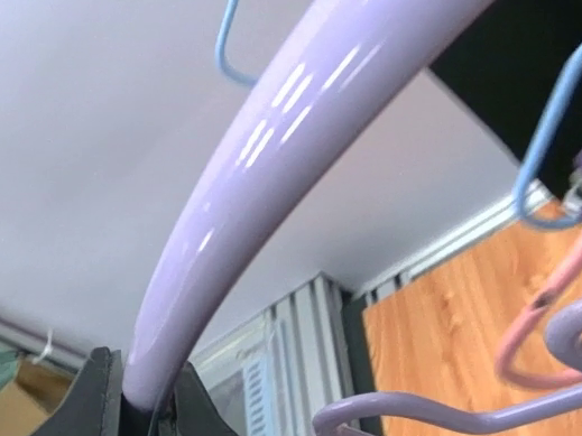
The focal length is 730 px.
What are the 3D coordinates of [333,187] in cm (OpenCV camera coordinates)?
(3.8, -2.8, 72.7)

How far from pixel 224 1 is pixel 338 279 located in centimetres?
35.6

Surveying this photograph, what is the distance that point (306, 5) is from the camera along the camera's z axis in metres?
0.582

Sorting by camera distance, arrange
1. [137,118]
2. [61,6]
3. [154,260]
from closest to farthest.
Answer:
[61,6] → [137,118] → [154,260]

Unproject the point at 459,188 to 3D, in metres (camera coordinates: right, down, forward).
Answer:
(0.156, -0.026, 0.739)

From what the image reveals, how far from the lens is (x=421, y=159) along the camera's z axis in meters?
0.707

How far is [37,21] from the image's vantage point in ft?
1.847

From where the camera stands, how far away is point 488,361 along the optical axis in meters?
0.619

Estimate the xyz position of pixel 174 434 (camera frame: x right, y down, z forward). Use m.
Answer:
(-0.015, 0.029, 0.093)

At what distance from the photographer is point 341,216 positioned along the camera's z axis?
75.6 cm

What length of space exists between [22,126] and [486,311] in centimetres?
43.4

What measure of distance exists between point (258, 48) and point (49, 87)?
0.179 m

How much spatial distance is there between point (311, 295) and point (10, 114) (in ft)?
1.242

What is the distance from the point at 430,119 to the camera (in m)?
0.675

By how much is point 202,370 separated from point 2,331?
0.251 meters

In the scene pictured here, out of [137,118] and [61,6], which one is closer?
[61,6]

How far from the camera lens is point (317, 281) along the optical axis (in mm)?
815

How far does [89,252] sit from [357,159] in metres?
0.292

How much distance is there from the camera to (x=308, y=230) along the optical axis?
0.770 metres

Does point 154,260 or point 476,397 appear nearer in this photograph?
point 476,397

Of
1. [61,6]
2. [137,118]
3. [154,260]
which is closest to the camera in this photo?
[61,6]

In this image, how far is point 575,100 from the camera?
13.83 inches
